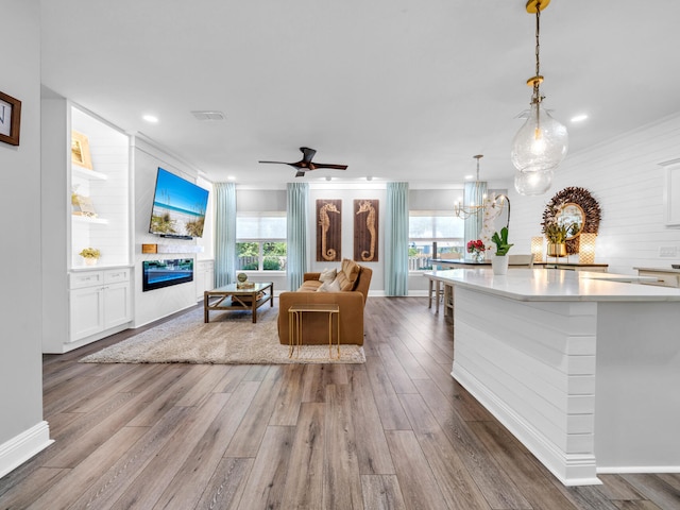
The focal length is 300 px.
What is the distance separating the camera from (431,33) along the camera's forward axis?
2.14 m

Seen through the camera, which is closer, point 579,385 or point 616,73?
point 579,385

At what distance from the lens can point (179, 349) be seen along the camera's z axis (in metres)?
3.28

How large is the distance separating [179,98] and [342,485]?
3624 millimetres

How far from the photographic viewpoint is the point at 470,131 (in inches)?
156

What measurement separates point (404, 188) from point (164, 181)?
476 centimetres

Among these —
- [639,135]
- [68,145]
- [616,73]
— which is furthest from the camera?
[639,135]

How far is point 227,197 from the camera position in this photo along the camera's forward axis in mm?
6824

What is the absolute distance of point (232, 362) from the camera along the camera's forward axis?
2914 millimetres

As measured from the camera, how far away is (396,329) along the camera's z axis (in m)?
4.15

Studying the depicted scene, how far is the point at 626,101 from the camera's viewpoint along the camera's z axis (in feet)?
10.4

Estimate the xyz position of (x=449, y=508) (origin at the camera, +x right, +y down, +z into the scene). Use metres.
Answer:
(0.48, 1.10, 1.29)

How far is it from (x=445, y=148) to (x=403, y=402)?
152 inches

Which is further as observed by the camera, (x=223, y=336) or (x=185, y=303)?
(x=185, y=303)

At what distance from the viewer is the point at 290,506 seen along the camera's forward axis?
1.29 m

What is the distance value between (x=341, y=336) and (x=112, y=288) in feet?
9.65

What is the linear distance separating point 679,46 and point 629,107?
1182 mm

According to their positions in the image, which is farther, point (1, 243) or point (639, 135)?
point (639, 135)

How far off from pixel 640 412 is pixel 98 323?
4.86 m

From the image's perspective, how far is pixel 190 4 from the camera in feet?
6.26

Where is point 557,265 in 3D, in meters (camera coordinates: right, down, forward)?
(3.47, 0.16, 4.75)

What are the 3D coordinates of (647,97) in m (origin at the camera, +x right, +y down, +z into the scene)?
(3.18, -1.63, 3.07)

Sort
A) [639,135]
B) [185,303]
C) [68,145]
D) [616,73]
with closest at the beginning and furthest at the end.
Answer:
[616,73] → [68,145] → [639,135] → [185,303]
